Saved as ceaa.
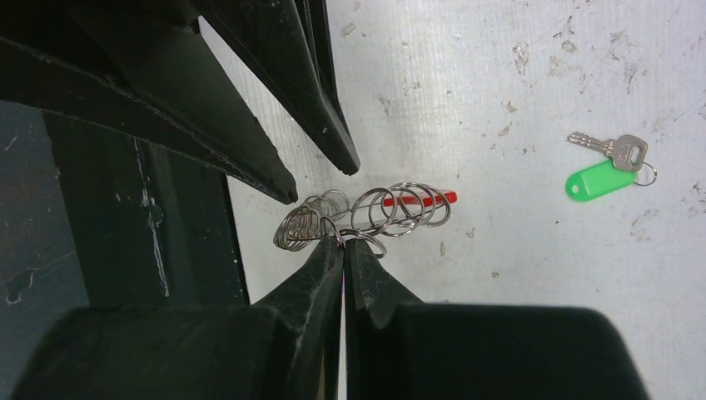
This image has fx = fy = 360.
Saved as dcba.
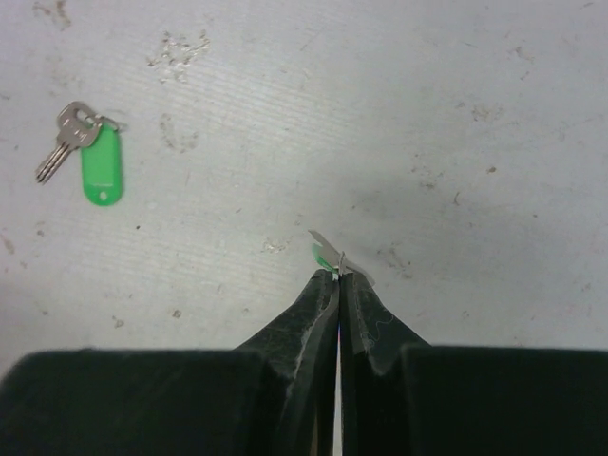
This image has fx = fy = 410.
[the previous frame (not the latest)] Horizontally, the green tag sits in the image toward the right.
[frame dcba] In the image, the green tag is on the left.
